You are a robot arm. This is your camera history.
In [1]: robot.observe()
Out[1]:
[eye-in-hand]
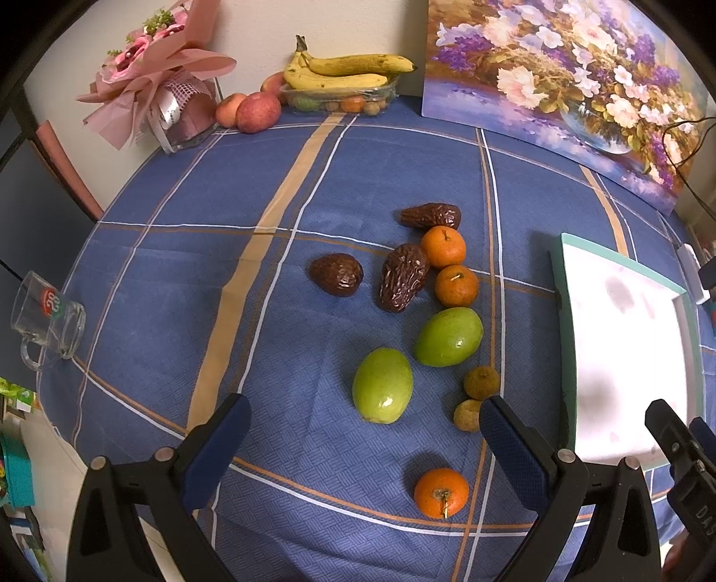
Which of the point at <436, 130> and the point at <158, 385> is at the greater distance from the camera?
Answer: point at <436, 130>
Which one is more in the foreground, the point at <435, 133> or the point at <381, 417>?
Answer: point at <381, 417>
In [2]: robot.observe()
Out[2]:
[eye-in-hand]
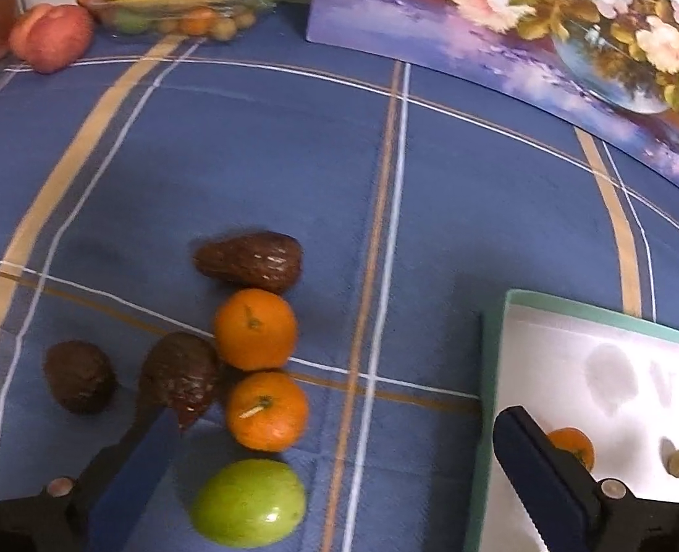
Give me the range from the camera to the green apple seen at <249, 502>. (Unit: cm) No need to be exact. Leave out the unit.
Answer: 13
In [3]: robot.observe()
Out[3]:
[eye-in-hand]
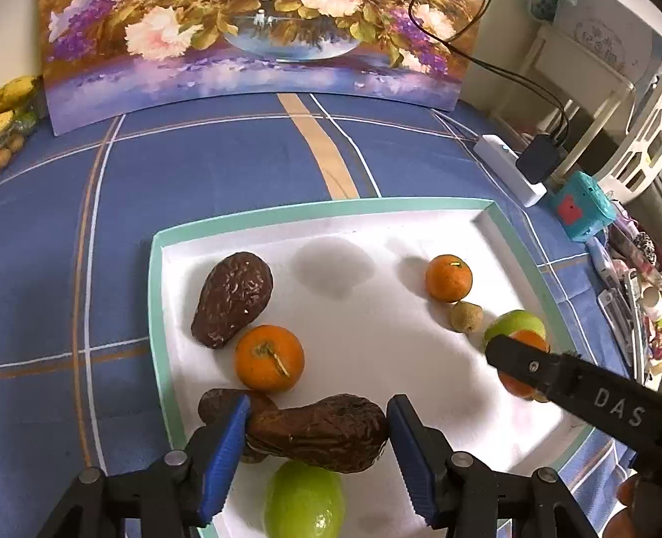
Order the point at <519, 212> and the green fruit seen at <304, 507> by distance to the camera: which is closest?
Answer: green fruit seen at <304, 507>
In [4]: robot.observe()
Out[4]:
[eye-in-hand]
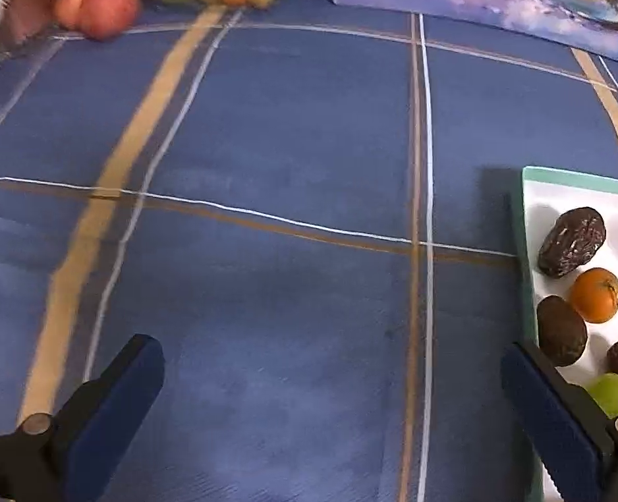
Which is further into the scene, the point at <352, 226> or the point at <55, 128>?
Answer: point at <55, 128>
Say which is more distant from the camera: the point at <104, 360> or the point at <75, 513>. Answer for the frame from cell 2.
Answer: point at <104, 360>
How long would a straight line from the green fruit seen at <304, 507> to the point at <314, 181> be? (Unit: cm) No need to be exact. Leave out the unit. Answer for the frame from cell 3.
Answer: 23
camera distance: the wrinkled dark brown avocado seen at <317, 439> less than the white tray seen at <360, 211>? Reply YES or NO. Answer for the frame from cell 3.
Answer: YES
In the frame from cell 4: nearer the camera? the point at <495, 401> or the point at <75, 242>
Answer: point at <495, 401>
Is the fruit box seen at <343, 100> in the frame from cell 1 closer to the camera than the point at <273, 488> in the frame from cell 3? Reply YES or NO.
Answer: NO
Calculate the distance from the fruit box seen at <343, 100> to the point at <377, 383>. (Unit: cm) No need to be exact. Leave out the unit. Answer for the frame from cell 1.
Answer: 43
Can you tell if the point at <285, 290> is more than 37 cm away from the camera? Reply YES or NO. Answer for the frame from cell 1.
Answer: NO
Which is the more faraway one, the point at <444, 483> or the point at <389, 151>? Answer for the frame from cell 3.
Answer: point at <389, 151>
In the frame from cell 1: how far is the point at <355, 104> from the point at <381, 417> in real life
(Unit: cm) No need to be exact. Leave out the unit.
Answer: 44
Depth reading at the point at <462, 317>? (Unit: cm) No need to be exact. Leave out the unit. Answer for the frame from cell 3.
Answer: 20
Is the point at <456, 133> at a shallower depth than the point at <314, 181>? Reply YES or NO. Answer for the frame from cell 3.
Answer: NO
